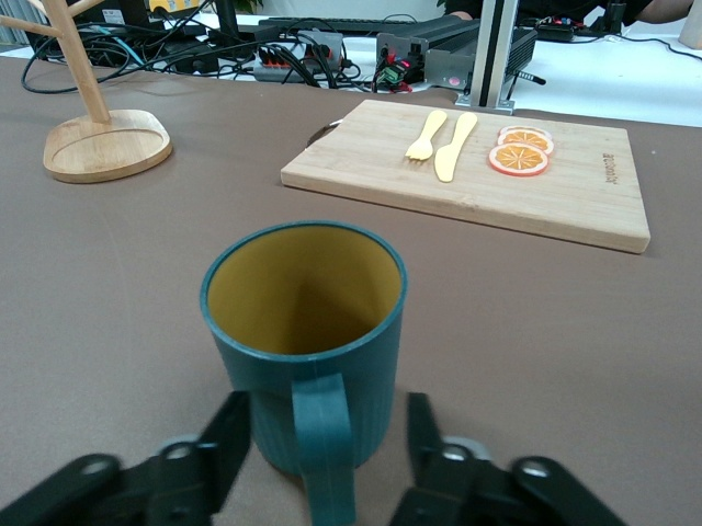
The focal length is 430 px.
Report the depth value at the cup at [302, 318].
23.5 cm
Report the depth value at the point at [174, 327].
28.3 cm
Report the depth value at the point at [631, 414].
22.5 cm
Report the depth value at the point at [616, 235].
33.3 cm
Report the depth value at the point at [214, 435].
12.5 cm
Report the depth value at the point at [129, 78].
78.1 cm
